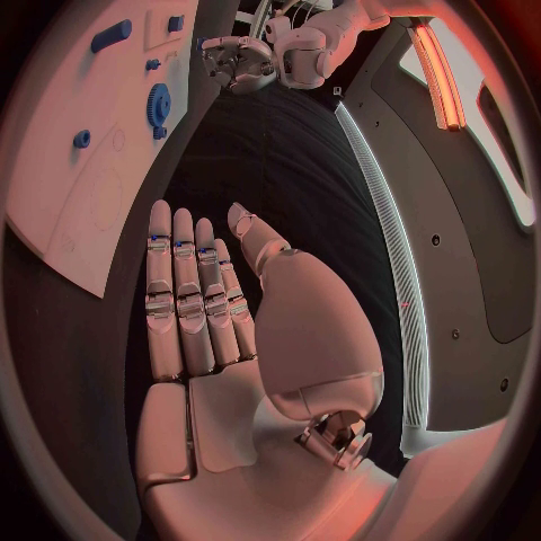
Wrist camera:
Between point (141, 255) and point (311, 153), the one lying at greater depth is point (311, 153).
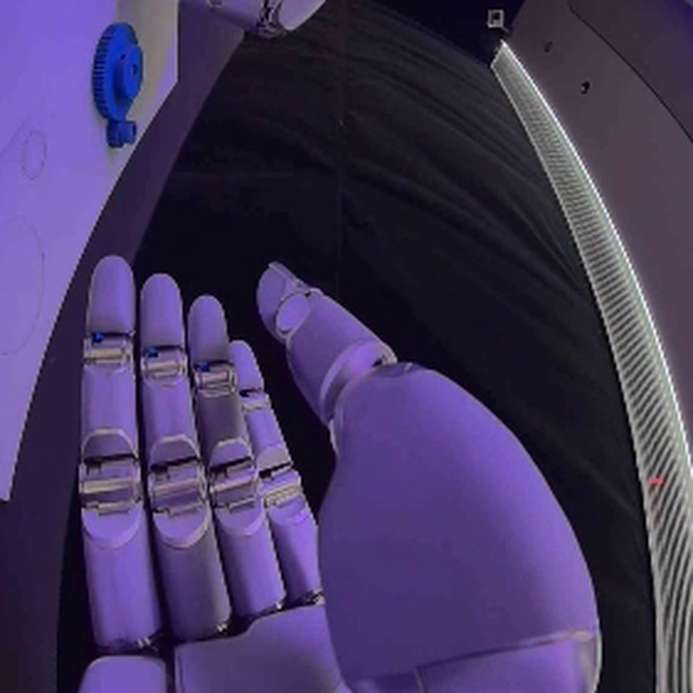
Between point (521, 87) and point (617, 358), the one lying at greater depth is point (521, 87).
